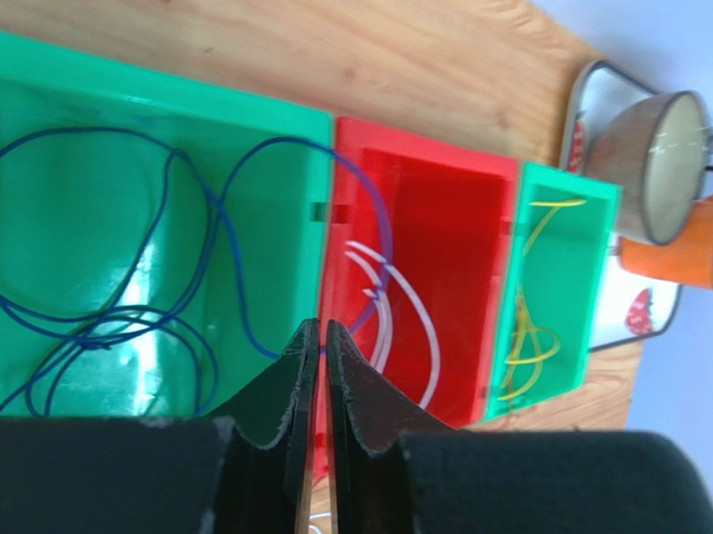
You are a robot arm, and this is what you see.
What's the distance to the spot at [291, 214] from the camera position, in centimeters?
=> I'd say 17.3 centimeters.
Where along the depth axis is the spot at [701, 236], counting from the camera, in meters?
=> 0.473 meters, roughly.
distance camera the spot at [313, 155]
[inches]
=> Somewhere near 6.5 inches.
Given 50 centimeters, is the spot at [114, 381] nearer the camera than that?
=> yes
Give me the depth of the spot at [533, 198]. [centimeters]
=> About 28.0 centimeters.
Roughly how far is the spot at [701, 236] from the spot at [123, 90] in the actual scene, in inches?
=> My estimate is 20.5 inches.
